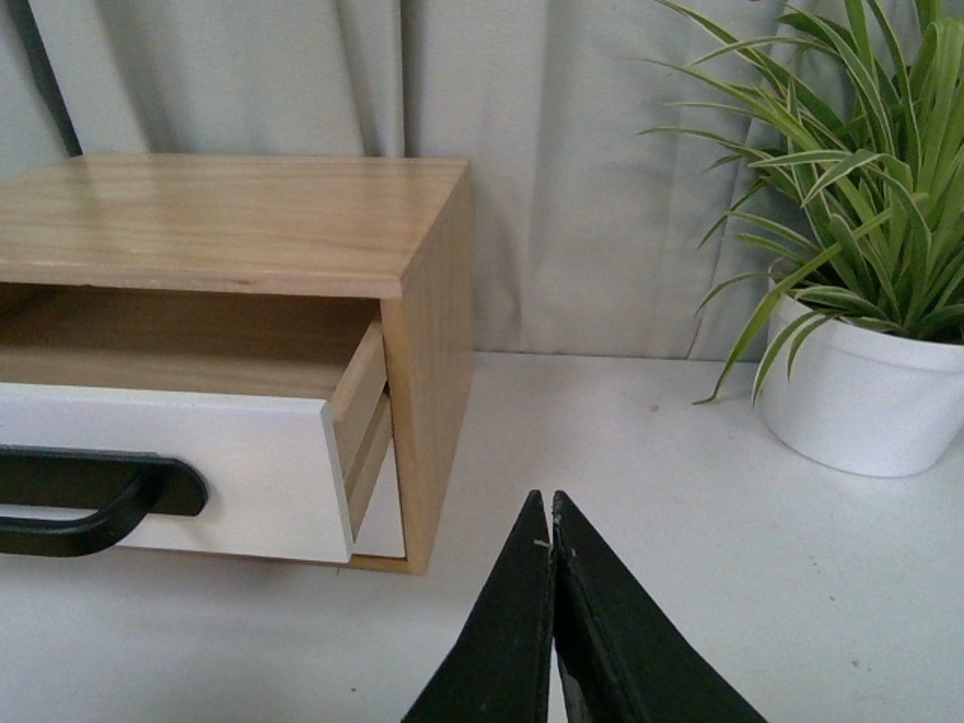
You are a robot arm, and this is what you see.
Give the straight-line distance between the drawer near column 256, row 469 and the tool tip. 159 millimetres
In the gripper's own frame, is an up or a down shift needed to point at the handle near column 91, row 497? down
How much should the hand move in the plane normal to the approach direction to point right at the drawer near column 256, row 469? left: 94 millimetres and down: 78 millimetres
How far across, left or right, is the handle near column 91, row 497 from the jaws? left: 164 millimetres
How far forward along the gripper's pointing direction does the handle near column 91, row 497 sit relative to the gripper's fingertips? 102 millimetres
